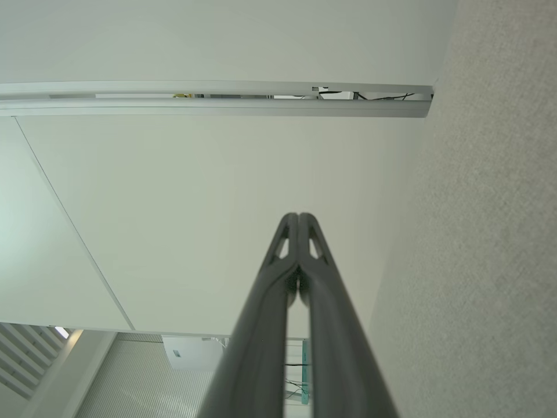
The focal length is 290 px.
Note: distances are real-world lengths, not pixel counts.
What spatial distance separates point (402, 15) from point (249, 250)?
2.433ft

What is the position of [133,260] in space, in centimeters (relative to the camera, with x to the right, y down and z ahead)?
(-52.4, 18.8, 107.1)

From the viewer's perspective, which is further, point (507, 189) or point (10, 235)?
point (10, 235)

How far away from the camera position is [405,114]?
61.5 cm

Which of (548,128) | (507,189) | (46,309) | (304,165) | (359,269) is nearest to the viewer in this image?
(548,128)

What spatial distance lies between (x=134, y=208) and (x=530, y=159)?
0.971 m

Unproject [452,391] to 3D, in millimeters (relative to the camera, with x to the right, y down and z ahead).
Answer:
(159, 169, 245)

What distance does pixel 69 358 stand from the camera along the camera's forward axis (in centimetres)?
266.8

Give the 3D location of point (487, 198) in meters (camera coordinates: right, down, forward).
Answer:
(0.155, -0.008, 0.197)

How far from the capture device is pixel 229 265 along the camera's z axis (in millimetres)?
1002

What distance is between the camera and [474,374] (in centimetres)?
21.1

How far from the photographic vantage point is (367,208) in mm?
779

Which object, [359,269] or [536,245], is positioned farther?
[359,269]

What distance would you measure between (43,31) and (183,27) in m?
0.326

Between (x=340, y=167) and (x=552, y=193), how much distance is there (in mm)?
587

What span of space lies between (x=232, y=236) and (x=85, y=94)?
53.9cm

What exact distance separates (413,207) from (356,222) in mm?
459

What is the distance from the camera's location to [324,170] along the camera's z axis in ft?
2.399

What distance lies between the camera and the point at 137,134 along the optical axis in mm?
771

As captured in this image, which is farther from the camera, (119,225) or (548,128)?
(119,225)

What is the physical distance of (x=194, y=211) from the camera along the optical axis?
888 mm

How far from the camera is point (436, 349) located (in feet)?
0.922

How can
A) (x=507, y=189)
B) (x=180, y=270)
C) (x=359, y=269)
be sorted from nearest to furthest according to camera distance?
1. (x=507, y=189)
2. (x=359, y=269)
3. (x=180, y=270)
